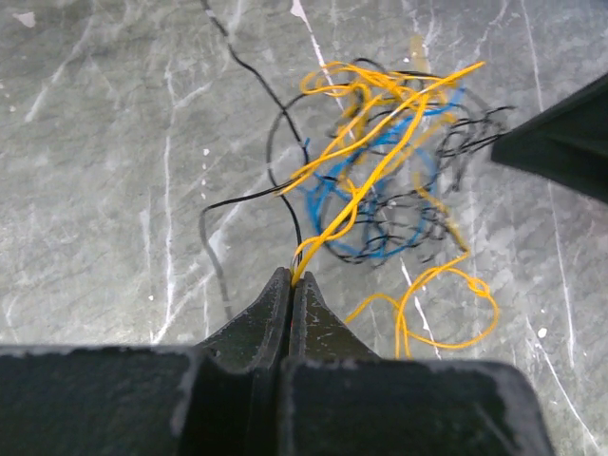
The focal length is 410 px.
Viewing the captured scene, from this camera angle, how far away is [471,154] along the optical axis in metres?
0.311

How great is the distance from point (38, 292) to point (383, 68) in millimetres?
271

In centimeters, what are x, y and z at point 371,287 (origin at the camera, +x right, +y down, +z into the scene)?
(4.4, 3.8, 26.5)

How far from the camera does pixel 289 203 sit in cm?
26.6

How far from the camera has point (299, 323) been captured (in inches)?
3.67

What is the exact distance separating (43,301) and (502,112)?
346 mm

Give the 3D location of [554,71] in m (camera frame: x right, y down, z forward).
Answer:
(0.222, -0.139, 0.355)

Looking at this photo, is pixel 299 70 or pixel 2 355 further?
pixel 299 70

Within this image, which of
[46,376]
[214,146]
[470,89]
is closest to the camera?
[46,376]

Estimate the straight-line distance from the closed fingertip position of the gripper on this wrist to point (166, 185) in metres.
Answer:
0.137

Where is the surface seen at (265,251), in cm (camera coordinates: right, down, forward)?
(-2.4, 1.4, 25.4)

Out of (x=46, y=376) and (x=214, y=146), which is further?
(x=214, y=146)

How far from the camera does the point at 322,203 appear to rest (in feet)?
0.889

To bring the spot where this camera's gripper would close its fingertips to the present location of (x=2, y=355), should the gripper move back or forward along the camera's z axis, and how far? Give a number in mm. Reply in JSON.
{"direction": "back", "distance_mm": 115}

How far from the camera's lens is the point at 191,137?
26.2cm

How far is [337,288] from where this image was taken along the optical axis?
0.259 meters

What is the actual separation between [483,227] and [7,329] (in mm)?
301

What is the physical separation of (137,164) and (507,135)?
0.714 feet

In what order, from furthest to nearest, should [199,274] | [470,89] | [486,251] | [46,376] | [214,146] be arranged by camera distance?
[470,89]
[486,251]
[214,146]
[199,274]
[46,376]

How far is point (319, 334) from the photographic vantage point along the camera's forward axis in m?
0.087

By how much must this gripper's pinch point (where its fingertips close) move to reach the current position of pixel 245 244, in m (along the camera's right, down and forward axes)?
(-0.033, -0.008, 0.103)

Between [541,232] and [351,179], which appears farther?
[541,232]

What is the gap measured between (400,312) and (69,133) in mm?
231

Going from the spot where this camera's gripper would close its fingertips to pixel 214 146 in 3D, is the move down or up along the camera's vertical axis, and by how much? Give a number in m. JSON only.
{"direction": "up", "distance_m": 0.070}

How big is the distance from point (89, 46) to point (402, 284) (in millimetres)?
252

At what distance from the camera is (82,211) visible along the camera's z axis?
0.236m

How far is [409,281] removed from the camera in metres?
0.272
